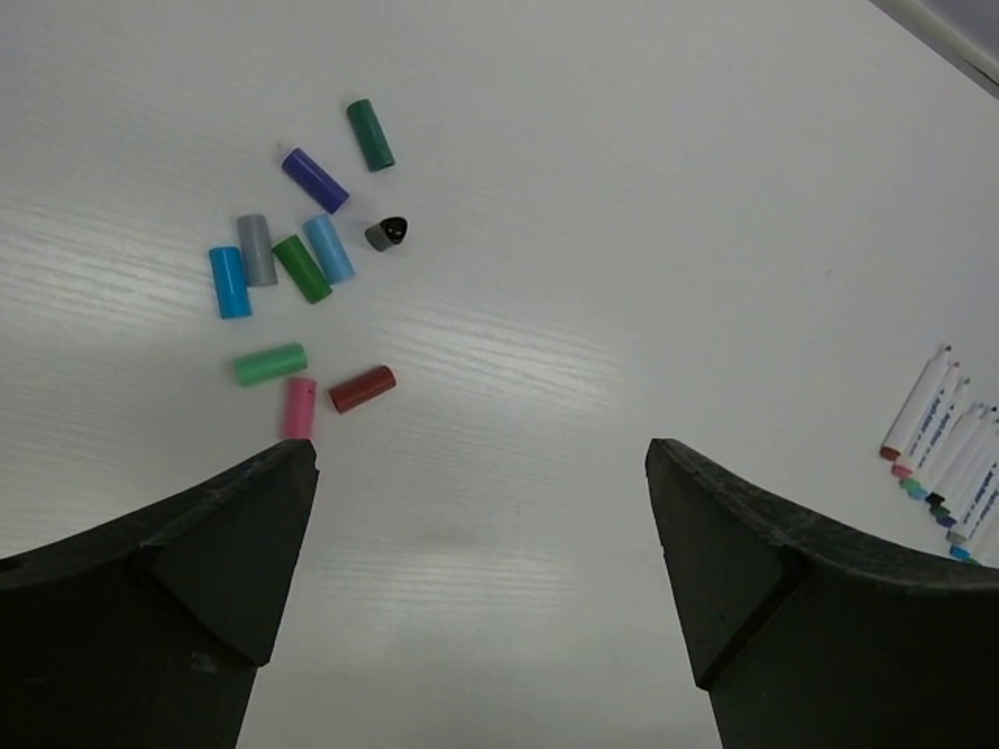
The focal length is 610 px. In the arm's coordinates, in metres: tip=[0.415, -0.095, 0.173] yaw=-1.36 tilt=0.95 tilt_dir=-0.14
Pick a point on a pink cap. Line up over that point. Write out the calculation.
Pink cap: at (300, 409)
Spot straight below the gripper: (352, 411)
Gap right in the picture ≈ -0.024 m
Gap up in the picture ≈ 0.002 m
Picture right, in the arm's axes = (cos(yaw), sin(yaw)) = (cos(-1.36), sin(-1.36)) = (0.209, -0.978)
Picture up, in the arm's axes = (-sin(yaw), cos(yaw)) = (0.978, 0.209)
Move = gap right × picture right + gap up × picture up = -0.024 × (0.209, -0.978) + 0.002 × (0.978, 0.209) = (-0.003, 0.024) m
Goal = tip + move = (0.415, -0.095) + (-0.003, 0.024) = (0.412, -0.071) m
Length of the move = √((-0.003)² + 0.024²) = 0.024 m
Lined up before the move (within 0.02 m)? 0.024 ≥ 0.02, so no
